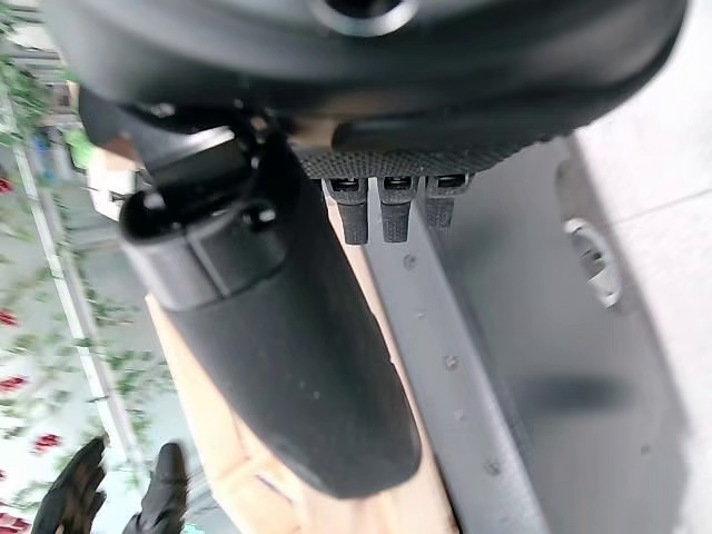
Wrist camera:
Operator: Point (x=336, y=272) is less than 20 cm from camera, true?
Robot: Yes
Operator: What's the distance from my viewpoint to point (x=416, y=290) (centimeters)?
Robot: Roughly 28.8 cm
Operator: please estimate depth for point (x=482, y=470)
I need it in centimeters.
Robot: Roughly 27.7 cm
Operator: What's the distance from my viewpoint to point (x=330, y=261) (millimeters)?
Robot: Roughly 69 mm
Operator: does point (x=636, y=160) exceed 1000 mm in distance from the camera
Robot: No
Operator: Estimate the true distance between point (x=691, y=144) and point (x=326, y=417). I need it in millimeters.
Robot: Roughly 593 mm
